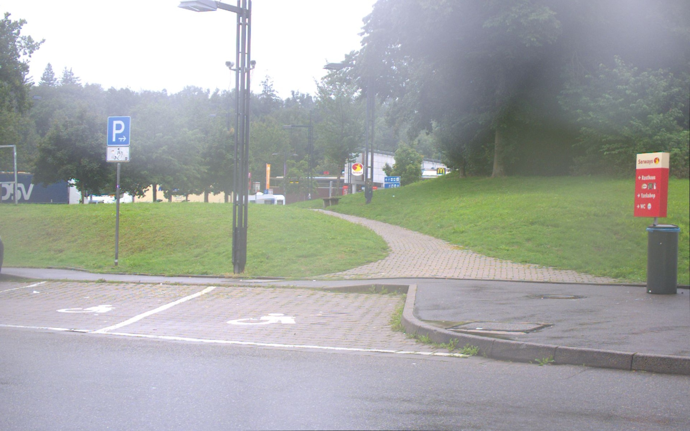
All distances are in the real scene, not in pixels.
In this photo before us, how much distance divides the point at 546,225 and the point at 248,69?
30.2 feet

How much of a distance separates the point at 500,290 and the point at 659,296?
232 centimetres

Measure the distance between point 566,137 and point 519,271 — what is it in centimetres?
2869

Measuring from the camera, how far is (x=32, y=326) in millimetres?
15473

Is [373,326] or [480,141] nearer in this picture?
[373,326]

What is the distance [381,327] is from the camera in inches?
586

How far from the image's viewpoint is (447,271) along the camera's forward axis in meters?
22.1

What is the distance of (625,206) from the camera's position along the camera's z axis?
3075 centimetres

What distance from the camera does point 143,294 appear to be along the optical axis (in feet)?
65.2

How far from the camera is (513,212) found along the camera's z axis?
31160 mm

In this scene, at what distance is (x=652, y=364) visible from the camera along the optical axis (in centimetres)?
1059

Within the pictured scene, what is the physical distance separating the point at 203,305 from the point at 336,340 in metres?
4.39

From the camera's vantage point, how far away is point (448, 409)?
8899 millimetres

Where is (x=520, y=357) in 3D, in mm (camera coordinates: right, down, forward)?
(1675, 1370, 11600)

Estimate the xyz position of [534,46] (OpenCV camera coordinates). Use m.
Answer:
(6.89, -5.85, 44.08)

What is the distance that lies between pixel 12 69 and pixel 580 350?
46.1m

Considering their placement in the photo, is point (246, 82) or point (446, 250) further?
point (446, 250)

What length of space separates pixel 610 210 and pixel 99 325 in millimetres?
17447

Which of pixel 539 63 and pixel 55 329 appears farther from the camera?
pixel 539 63

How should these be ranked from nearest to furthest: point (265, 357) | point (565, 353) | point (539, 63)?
point (565, 353) → point (265, 357) → point (539, 63)

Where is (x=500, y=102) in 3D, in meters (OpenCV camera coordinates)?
(6.21, -4.25, 48.63)

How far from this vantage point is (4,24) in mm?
55285

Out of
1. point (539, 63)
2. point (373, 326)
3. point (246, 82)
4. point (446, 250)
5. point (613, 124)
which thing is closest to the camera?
point (373, 326)
